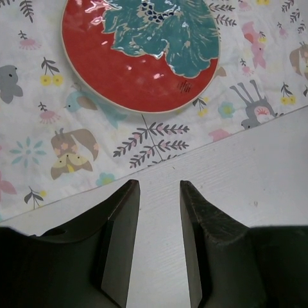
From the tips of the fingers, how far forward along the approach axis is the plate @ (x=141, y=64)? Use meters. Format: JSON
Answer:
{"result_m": 0.236}
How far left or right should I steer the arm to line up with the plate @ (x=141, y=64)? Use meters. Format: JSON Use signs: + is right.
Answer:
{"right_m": -0.030}
